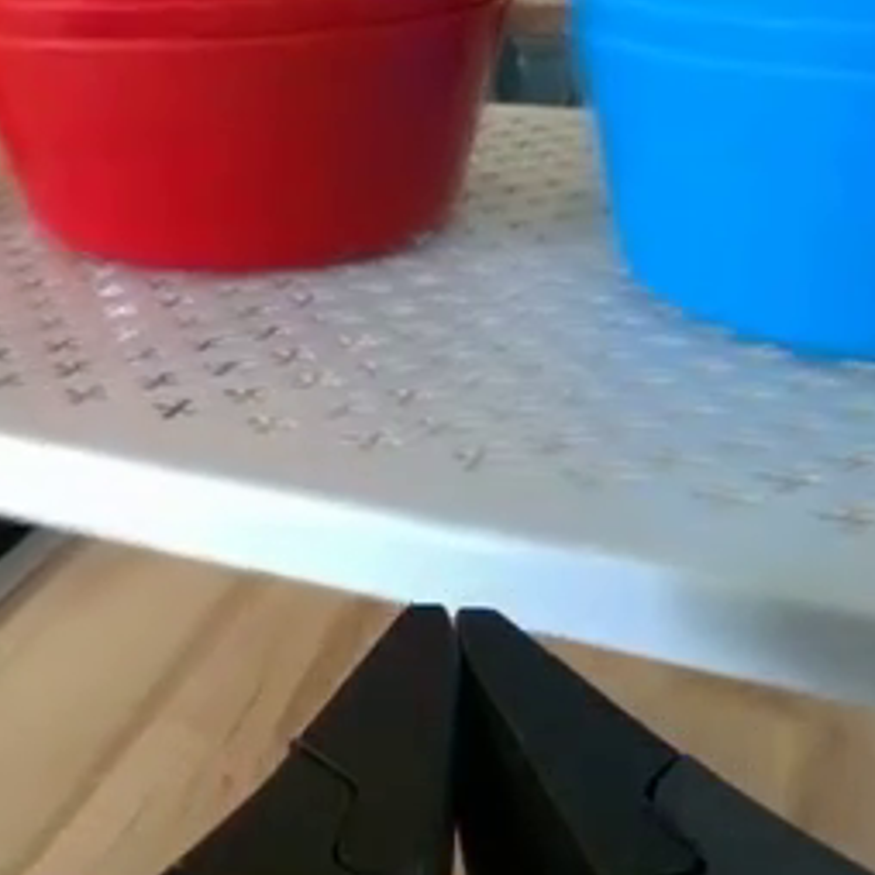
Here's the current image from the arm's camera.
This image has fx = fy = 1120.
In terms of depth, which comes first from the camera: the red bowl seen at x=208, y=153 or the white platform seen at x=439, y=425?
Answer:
The white platform is closer to the camera.
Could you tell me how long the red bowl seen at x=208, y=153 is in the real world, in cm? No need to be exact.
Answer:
Looks like 9 cm.
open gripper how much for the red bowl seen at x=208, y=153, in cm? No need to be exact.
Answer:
Roughly 4 cm.
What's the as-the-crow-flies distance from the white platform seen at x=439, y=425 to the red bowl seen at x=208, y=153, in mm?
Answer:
Straight line: 72 mm.
